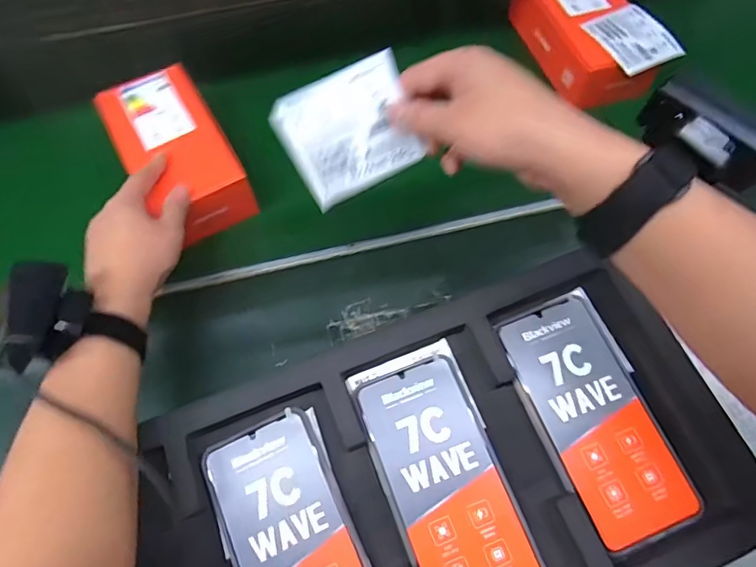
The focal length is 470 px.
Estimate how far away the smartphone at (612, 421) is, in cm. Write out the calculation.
Opposite edges: (541, 309), (658, 533)
Physical size across the view ≈ 17.8 cm
Apparent size = sqrt((658 - 541)^2 + (533 - 309)^2) = 253 px
Depth = focal length * physical size / apparent size = 470 * 17.8 / 253 = 33.1 cm
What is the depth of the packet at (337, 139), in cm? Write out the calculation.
Opposite edges: (272, 130), (397, 67)
Physical size across the view ≈ 9.7 cm
Apparent size = sqrt((397 - 272)^2 + (130 - 67)^2) = 140 px
Depth = focal length * physical size / apparent size = 470 * 9.7 / 140 = 32.6 cm
